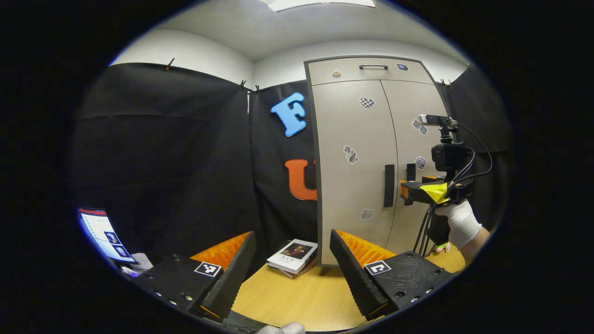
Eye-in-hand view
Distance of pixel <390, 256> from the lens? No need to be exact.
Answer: Roughly 0.08 meters.
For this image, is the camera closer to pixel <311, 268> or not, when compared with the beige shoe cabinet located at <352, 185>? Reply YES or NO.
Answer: NO
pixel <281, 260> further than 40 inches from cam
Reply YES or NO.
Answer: NO
